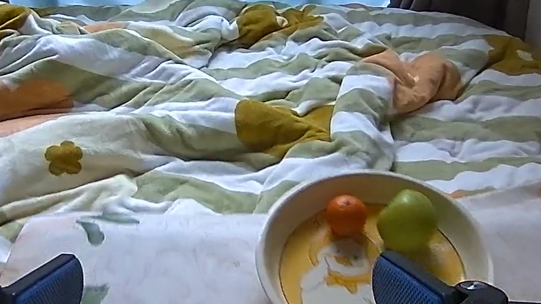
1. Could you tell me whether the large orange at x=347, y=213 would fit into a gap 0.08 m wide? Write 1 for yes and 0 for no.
1
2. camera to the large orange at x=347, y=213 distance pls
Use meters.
0.391
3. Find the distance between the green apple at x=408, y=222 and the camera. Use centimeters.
36.2
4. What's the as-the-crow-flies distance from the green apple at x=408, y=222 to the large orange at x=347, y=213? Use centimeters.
5.3
